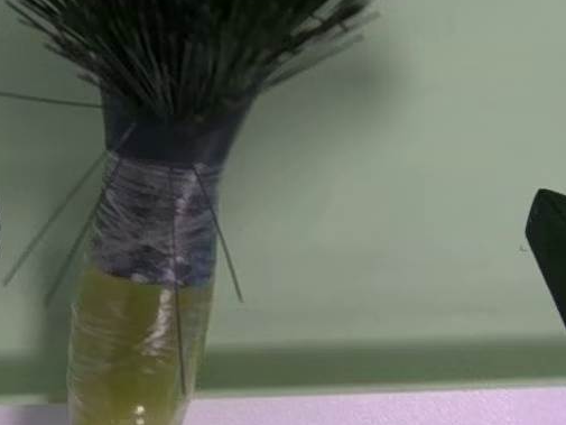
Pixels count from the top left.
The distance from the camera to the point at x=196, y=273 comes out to 0.143 metres.
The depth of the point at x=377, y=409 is 0.198 metres.
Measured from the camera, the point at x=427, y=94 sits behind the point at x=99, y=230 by 0.031 metres.
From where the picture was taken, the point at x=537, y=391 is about 0.202 metres away.
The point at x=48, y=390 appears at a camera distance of 0.177 metres.
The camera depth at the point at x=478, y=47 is 0.170 metres.
